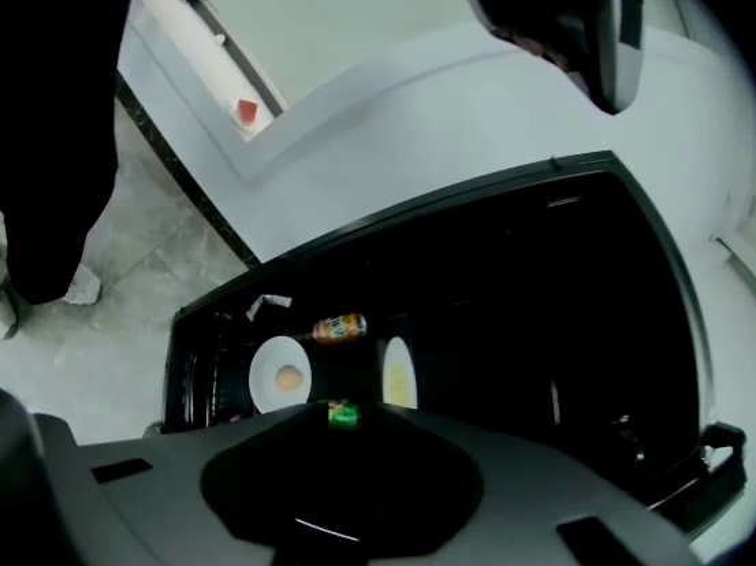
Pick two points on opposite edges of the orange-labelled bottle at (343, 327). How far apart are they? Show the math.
Real span ≈ 12.4 cm
Opposite edges: (312, 333), (365, 324)
Span in the image = √((365 - 312)² + (333 - 324)²) = 54 px
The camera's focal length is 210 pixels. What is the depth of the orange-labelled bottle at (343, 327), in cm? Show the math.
Distance = focal length · real span / span in the image = 210 · 12.4 / 54 = 48.2 cm
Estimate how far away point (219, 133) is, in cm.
48.3
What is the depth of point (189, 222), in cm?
66.6
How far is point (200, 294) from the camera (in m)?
0.664
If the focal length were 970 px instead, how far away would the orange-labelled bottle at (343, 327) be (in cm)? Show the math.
Distance = focal length · real span / span in the image = 970 · 12.4 / 54 = 222.7 cm
